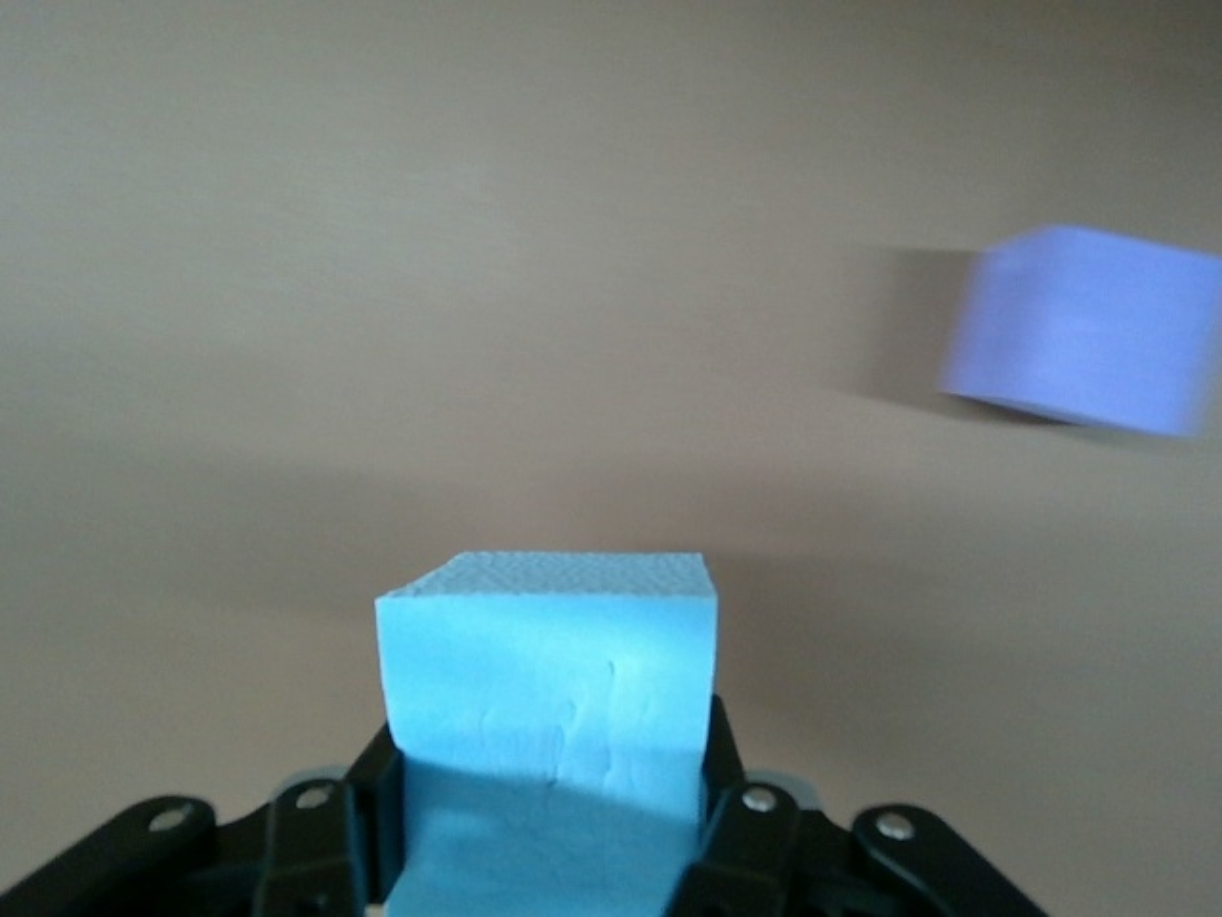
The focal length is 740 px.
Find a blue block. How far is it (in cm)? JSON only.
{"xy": [1089, 325], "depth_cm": 24.6}
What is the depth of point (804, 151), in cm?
30.0
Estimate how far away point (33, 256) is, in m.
0.325
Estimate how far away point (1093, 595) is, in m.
0.319
